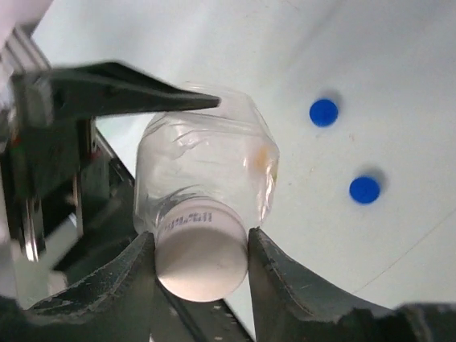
open gripper how much for the blue cap? A rough figure will do.
Answer:
0.03 m
How far does the blue cap lie from the point of view of this shot?
Options: 0.10 m | 0.24 m | 0.39 m | 0.15 m
Answer:
0.39 m
